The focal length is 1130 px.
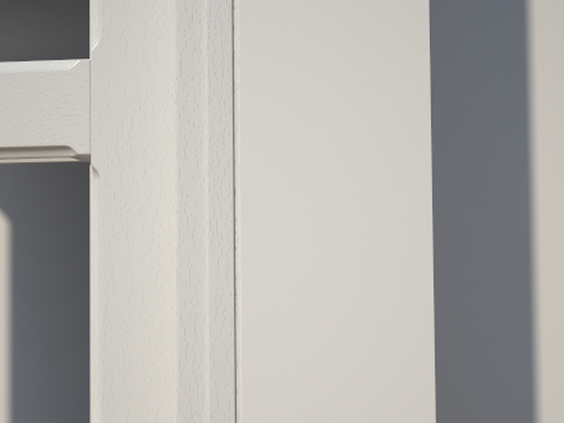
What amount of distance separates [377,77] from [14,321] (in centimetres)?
560

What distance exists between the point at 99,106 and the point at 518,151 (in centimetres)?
51

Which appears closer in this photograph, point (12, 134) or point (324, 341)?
point (324, 341)

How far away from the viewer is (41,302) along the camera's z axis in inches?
256

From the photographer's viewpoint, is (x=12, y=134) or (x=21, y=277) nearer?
(x=12, y=134)

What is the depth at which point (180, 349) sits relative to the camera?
119 cm

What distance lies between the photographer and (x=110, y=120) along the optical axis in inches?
50.4

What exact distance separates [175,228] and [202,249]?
7 cm

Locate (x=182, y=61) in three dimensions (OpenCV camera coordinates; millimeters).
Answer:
(-107, -159, 1230)

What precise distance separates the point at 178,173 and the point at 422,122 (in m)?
0.26

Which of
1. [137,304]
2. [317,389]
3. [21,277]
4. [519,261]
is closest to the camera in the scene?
[317,389]

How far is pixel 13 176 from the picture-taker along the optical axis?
21.7 feet

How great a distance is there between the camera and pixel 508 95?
1.41 metres

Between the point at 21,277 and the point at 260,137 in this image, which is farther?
the point at 21,277

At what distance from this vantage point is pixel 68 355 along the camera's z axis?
6456mm

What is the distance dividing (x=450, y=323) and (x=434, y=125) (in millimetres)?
244

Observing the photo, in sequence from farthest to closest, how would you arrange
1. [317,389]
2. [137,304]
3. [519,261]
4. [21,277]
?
[21,277]
[519,261]
[137,304]
[317,389]

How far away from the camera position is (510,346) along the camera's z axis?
1370mm

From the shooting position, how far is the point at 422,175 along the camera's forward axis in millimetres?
1196

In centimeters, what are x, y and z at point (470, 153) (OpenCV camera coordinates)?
(23, -7, 141)

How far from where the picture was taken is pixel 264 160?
1.21m

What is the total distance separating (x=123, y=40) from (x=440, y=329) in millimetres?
507

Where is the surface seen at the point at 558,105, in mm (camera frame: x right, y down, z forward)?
(334, -127, 1407)
